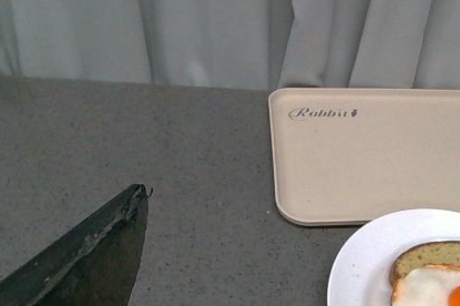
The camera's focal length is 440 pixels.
1. Fingertips: closer than 10 cm to the plate at (x=359, y=292)?
No
